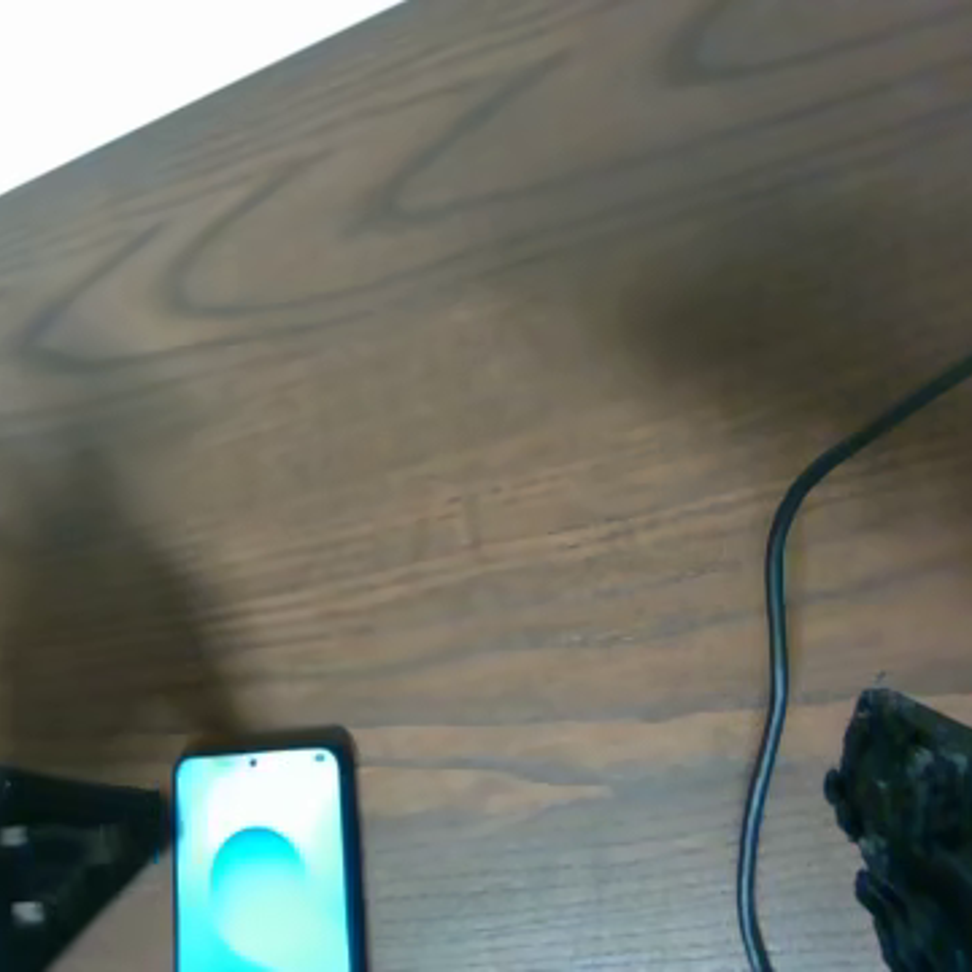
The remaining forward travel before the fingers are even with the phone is one hundred sixty-one millimetres.
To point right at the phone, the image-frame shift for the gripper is down.
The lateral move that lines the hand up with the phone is thirty-six millimetres left.
